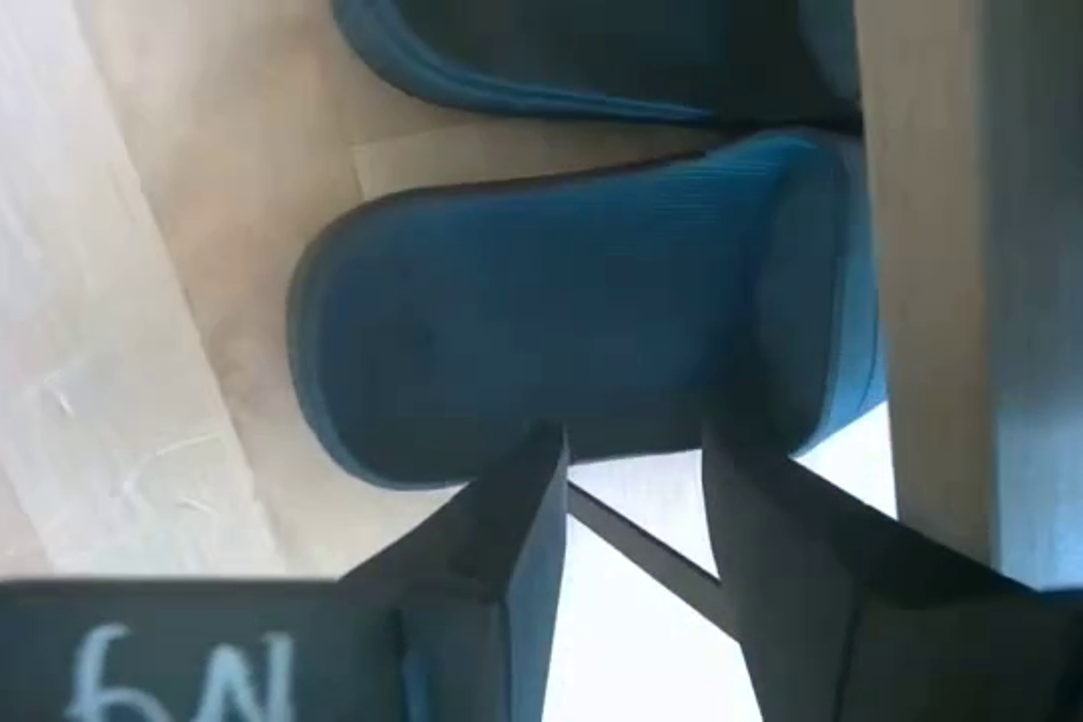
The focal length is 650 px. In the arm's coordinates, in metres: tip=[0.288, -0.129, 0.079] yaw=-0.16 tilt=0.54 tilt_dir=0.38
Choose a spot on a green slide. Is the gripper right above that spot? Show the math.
Green slide: at (574, 341)
Where the gripper would land: (495, 409)
Error right in the picture ≈ 0.023 m
Error up in the picture ≈ 0.017 m
Picture right, in the arm's axes = (cos(yaw), sin(yaw)) = (cos(-0.16), sin(-0.16)) = (0.987, -0.159)
Picture up, in the arm's axes = (-sin(yaw), cos(yaw)) = (0.159, 0.987)
Move = error right · picture right + error up · picture up = 0.023 · (0.987, -0.159) + 0.017 · (0.159, 0.987) = (0.025, 0.013) m
Target = tip + move = (0.288, -0.129) + (0.025, 0.013) = (0.313, -0.116) m
Distance to move = √(0.025² + 0.013²) = 0.028 m
Lined up (within 0.02 m)? 0.028 ≥ 0.02, so no
